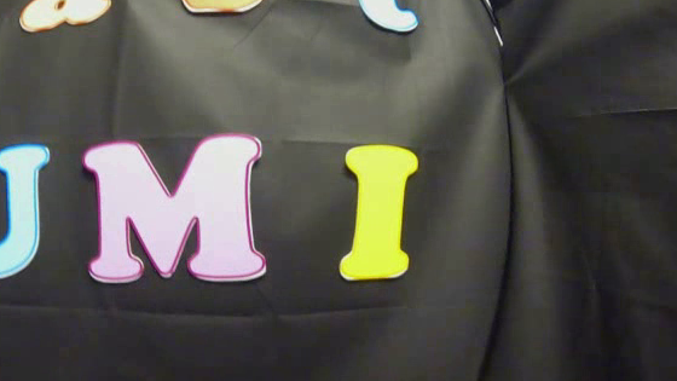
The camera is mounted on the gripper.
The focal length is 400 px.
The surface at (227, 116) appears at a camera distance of 0.743 metres.
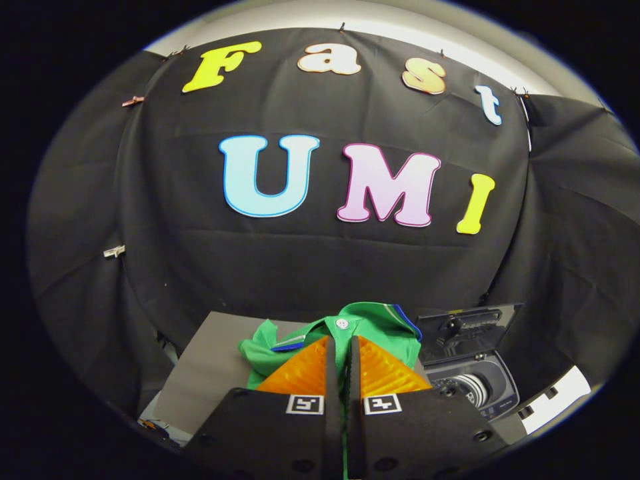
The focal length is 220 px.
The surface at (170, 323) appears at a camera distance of 0.846 metres.
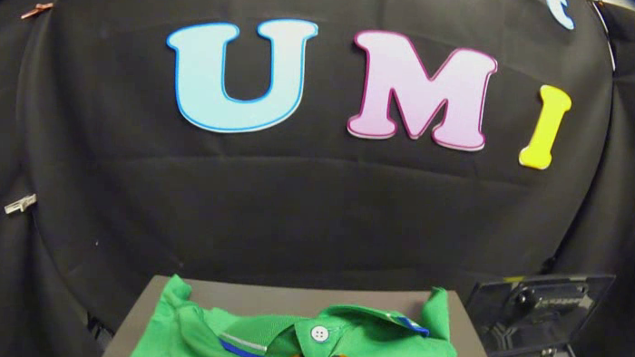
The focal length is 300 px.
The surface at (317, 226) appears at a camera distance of 0.748 metres.
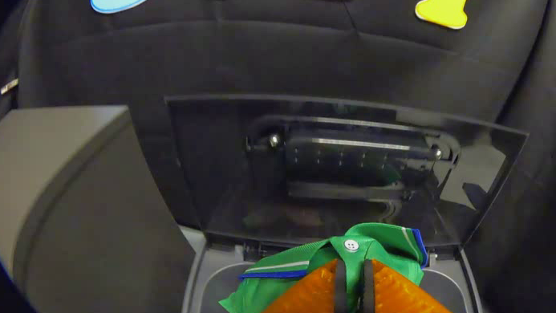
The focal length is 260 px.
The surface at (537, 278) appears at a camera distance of 0.417 metres.
